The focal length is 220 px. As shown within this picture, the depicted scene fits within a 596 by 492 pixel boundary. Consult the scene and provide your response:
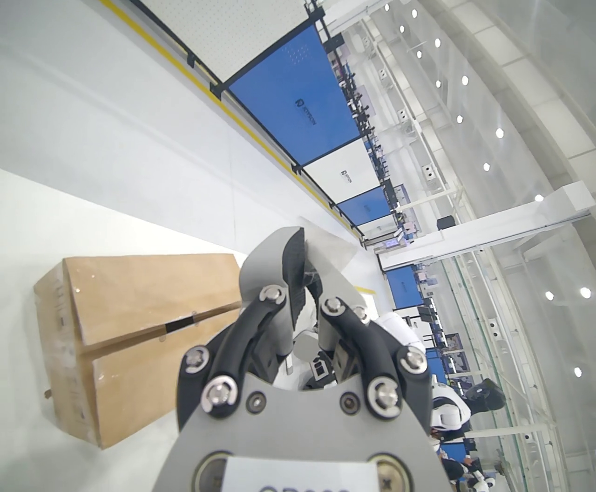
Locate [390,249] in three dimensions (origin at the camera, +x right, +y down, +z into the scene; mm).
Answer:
(2599, 114, 6668)

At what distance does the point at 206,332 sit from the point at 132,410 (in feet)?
0.456

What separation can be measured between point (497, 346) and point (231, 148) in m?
8.293

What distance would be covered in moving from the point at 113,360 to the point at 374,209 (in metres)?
4.942

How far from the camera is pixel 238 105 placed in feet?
7.903

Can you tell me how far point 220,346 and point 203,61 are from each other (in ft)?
8.379

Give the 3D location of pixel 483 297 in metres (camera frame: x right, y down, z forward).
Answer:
(5.246, 1.495, 6.311)

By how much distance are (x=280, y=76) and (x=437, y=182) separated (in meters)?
5.907

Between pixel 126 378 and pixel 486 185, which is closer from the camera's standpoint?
pixel 126 378

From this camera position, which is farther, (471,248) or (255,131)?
(471,248)

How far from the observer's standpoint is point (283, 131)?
2.664 meters

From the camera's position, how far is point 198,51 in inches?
69.21

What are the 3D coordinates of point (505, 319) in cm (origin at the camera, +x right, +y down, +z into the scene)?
(559.1, 205.7, 587.0)

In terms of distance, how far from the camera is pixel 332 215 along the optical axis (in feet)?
14.410

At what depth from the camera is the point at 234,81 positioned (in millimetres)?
2035

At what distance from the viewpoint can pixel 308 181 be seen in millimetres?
3707

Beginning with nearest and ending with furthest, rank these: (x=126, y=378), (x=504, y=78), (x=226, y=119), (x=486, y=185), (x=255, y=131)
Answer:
(x=126, y=378)
(x=226, y=119)
(x=255, y=131)
(x=504, y=78)
(x=486, y=185)

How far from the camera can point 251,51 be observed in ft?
5.957

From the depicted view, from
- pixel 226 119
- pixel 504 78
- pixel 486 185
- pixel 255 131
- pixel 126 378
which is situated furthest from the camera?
pixel 486 185

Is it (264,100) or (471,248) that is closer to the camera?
(264,100)

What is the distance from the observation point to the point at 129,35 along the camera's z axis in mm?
1364

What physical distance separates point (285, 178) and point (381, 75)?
575.8 cm

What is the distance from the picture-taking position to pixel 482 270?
6.320 meters
